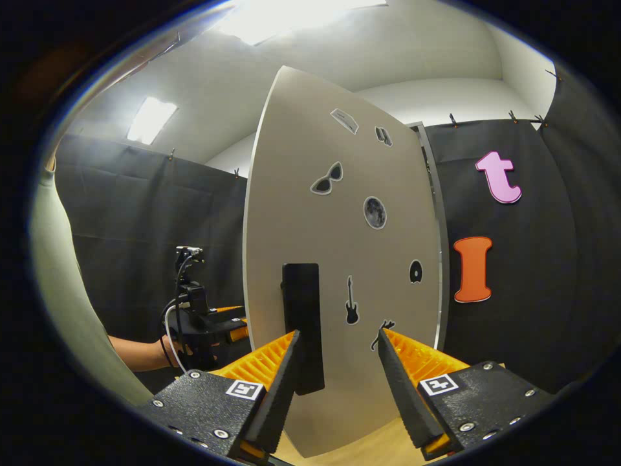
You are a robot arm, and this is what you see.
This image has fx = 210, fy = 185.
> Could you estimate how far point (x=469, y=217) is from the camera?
66.4 cm.
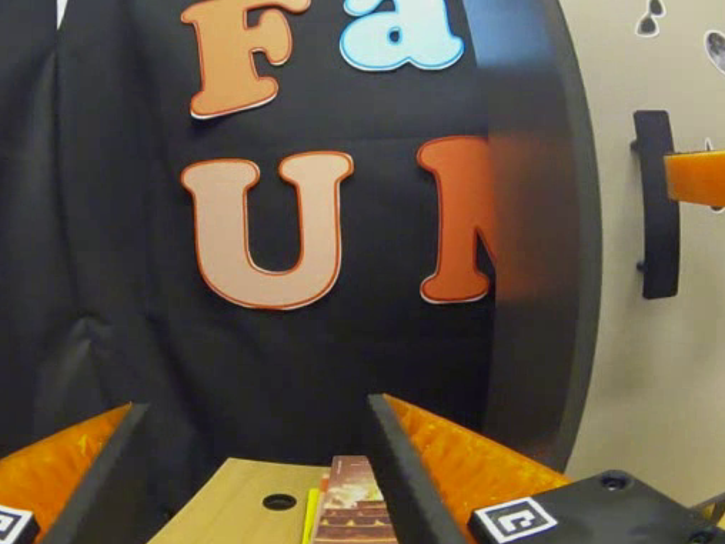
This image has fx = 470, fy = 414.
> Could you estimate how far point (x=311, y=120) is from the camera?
78.6 cm.
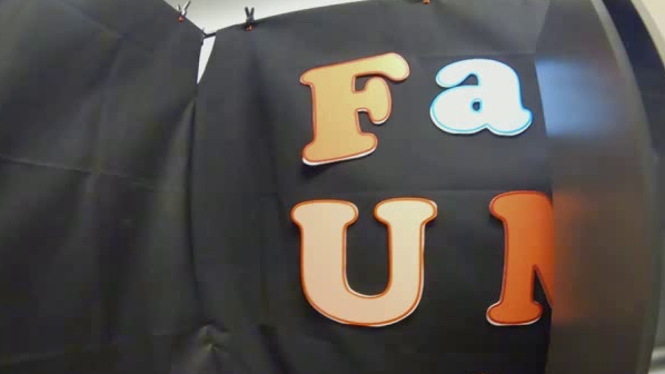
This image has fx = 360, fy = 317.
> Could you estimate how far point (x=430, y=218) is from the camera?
72.0 cm.
